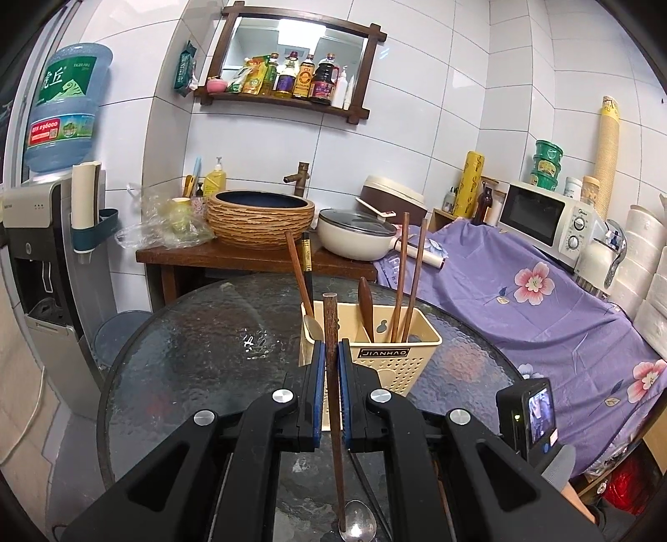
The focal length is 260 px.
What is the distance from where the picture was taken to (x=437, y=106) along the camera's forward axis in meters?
1.033

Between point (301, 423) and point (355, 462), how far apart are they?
253 mm

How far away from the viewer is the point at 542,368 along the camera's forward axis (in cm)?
53.7

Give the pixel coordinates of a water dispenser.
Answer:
(37,250)

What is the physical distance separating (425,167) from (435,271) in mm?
683

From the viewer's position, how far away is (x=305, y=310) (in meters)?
0.257

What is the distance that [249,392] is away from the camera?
0.320m

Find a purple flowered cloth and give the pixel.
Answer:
[542,300]

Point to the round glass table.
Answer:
(199, 355)

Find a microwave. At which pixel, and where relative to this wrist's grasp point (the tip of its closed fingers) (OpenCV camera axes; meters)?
(546, 221), offset (0.833, -0.265, 0.590)

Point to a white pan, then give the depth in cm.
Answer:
[354, 238], 79.1 cm

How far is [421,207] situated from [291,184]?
584mm

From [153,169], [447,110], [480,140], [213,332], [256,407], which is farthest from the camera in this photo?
[480,140]

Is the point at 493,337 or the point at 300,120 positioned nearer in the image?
the point at 493,337

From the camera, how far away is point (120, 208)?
588 mm

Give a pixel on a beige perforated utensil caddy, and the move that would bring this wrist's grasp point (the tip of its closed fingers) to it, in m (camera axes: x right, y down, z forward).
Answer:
[392,355], offset (0.057, 0.037, 0.105)

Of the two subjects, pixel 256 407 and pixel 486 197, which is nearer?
pixel 256 407

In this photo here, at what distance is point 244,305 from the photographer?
1.676 ft

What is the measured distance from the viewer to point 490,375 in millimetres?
431

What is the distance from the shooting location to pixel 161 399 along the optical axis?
26.0 cm

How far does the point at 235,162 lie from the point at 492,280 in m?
1.160

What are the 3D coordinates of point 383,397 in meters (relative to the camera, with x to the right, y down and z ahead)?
(0.017, 0.038, 0.076)

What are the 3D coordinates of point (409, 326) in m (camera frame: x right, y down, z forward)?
(0.095, 0.057, 0.304)
